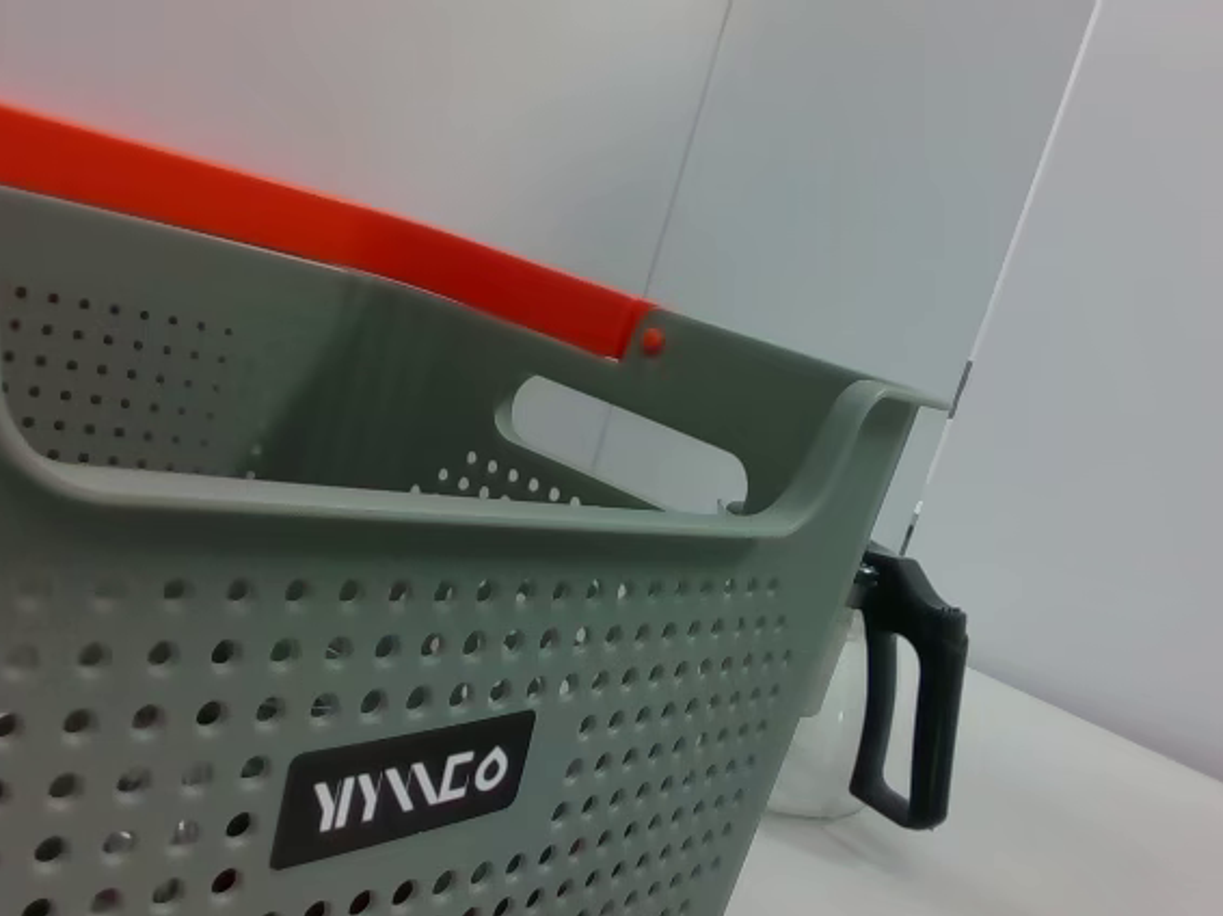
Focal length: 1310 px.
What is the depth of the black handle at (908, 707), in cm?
53.7
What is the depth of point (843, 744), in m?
0.600
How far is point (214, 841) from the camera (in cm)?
21.3
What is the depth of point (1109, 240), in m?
0.894
